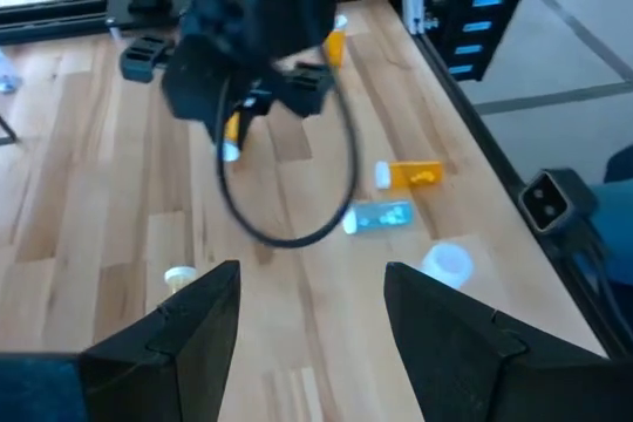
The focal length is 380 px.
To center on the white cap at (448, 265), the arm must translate right.
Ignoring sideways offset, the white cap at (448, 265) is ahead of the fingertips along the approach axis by 5.7 inches.
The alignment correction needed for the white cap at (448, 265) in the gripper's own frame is 4.2 inches right and 2.8 inches down.
